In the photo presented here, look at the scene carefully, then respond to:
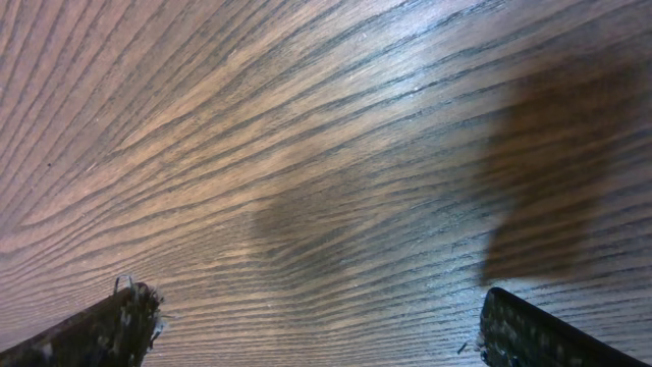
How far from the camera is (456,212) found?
10.3 cm

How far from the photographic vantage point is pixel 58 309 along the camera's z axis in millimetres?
250

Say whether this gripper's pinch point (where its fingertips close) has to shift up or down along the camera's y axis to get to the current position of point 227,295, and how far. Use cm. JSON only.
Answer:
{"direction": "down", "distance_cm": 2.1}

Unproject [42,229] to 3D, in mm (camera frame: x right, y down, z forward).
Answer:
(-188, 32, 219)

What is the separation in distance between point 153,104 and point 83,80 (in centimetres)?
4.5

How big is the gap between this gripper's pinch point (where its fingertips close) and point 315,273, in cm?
4.0

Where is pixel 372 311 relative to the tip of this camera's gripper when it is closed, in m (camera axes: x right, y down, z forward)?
(0.019, 0.016, 0.034)

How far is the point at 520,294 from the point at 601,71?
0.07 m

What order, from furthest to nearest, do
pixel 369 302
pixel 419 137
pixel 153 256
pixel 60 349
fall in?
pixel 153 256 → pixel 369 302 → pixel 419 137 → pixel 60 349

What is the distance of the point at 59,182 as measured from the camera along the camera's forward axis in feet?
0.63

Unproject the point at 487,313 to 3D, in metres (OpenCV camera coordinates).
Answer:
(0.047, 0.037, 0.093)

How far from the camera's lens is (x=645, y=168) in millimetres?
80

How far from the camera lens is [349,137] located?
0.11 metres

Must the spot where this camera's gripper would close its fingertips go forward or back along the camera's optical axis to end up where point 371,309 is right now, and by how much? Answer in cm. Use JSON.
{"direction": "forward", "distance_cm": 3.4}

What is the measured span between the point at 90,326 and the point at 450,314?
10.6 cm

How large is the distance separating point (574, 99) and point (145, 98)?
152mm

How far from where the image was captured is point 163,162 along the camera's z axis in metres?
0.15

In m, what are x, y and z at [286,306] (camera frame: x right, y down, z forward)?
(-0.016, 0.055, 0.147)

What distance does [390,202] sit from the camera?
0.363 feet

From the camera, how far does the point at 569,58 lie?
79mm

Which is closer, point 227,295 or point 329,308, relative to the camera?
point 329,308

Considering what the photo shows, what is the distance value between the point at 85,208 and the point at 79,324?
0.488 ft

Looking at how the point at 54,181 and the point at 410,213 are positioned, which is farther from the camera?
the point at 54,181

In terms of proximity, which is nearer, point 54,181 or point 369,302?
point 369,302

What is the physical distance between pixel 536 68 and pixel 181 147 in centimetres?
12.9

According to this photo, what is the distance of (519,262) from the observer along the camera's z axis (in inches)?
3.93

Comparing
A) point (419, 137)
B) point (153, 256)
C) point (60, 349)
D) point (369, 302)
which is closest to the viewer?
point (60, 349)
